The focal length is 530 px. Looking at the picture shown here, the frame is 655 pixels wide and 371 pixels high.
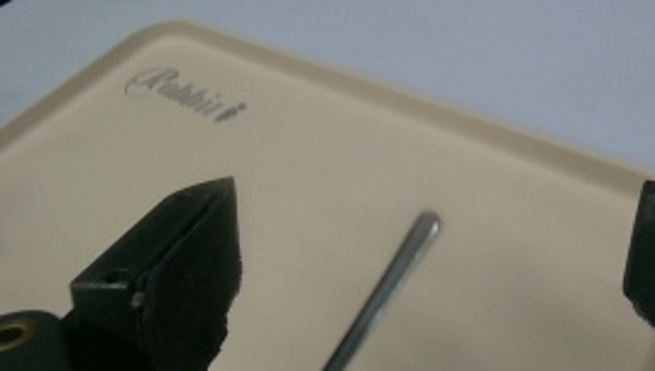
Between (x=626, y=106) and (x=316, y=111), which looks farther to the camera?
(x=316, y=111)

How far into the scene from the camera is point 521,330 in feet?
0.613

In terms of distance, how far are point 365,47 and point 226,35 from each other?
9.5cm

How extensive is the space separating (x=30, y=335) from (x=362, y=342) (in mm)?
149

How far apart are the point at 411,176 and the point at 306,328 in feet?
0.281

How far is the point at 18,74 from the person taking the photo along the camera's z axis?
0.419 m

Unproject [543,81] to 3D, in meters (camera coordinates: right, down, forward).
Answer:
(0.114, -0.055, 0.269)

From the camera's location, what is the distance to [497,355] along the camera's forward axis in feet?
0.604

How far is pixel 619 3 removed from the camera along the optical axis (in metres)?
0.295

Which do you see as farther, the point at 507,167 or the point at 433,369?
the point at 507,167

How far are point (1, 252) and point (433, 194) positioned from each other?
22.4 cm

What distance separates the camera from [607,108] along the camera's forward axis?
0.247 m

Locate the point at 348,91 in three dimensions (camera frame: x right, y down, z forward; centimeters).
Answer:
(1.2, -5.2, 29.7)

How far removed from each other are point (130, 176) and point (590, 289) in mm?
239

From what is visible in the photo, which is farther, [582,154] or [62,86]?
[62,86]

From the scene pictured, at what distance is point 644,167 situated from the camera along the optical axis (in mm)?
219

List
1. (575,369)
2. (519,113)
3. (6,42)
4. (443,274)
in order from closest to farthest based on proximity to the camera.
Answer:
(575,369) < (443,274) < (519,113) < (6,42)

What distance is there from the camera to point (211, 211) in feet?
0.282

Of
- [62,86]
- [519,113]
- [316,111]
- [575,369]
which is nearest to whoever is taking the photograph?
[575,369]

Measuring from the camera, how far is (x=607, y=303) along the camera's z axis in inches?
7.24

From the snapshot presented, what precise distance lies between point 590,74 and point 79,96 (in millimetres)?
319

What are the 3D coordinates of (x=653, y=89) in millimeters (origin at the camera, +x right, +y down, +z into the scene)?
(161, -48, 247)

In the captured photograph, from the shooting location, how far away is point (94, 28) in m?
0.438
